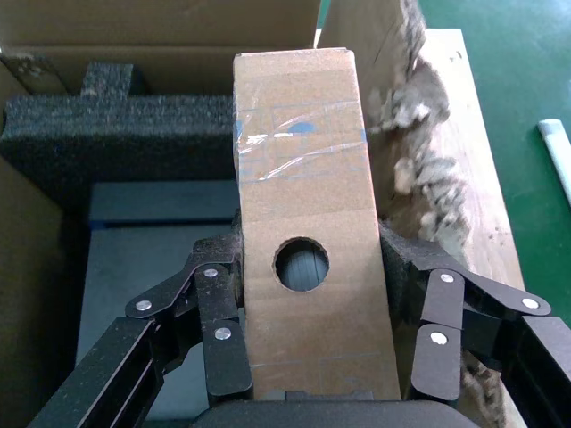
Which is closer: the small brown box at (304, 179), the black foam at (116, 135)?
small brown box
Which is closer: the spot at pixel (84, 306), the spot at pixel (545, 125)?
spot at pixel (84, 306)
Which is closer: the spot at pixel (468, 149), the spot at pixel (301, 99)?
spot at pixel (301, 99)
